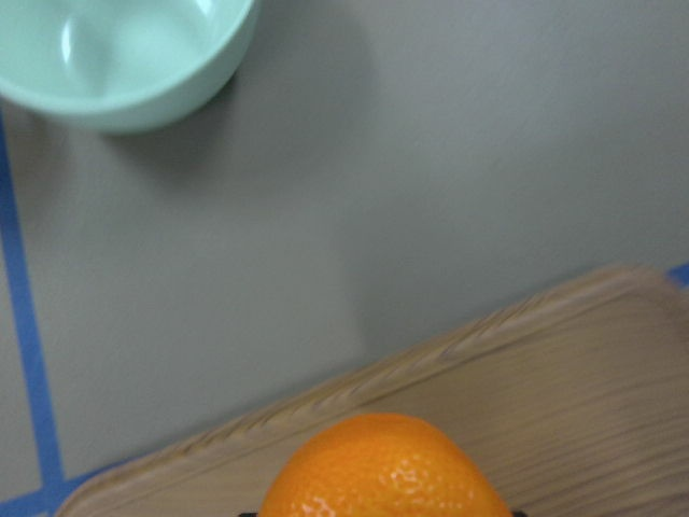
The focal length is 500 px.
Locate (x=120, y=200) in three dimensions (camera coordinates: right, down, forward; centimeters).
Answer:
(-11.3, -3.0, 25.2)

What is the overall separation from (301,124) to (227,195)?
0.053 m

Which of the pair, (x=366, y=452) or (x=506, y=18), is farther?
(x=506, y=18)

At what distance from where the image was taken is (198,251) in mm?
245

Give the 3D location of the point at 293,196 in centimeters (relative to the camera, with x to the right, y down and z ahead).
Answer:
(-2.6, -3.2, 25.1)

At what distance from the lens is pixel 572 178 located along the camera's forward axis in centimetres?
25.0

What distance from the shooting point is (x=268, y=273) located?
242mm

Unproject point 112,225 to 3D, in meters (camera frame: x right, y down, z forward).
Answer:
(-0.115, -0.018, 0.249)

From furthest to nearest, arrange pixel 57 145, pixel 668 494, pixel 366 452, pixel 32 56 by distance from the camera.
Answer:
pixel 57 145, pixel 32 56, pixel 668 494, pixel 366 452

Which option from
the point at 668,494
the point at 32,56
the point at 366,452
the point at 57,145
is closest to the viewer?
the point at 366,452

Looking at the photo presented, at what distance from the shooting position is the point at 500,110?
0.260 meters

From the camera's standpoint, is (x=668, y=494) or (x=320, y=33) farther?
(x=320, y=33)

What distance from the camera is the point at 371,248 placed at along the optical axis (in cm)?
24.4

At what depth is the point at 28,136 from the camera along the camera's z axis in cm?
26.1

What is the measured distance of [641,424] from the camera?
0.214 m

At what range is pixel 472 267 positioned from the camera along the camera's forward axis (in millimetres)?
240

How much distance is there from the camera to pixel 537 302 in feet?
0.753

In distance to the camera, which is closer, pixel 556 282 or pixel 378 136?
pixel 556 282

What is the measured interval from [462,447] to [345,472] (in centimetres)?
9.0

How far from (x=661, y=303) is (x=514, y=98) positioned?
123mm

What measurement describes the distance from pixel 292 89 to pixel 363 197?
71mm

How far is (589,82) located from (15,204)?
302 mm

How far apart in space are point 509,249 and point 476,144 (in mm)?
57
